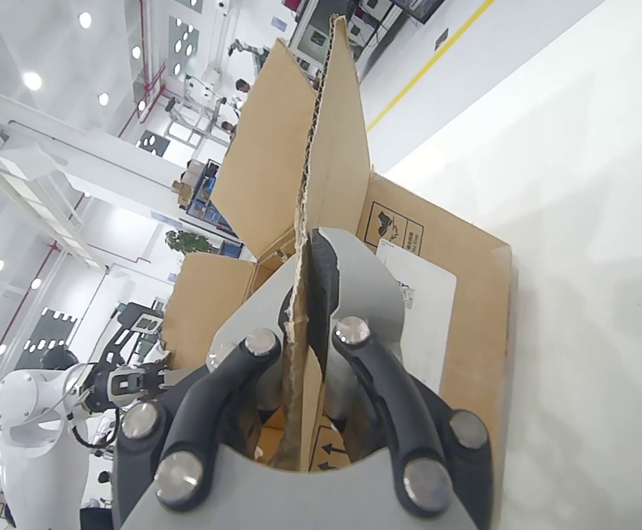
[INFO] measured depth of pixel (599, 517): 18.0 centimetres
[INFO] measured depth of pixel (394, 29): 309.5 centimetres
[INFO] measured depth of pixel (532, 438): 23.4 centimetres
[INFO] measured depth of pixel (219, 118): 551.0 centimetres
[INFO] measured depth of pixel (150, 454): 6.4 centimetres
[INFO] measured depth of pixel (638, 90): 24.2 centimetres
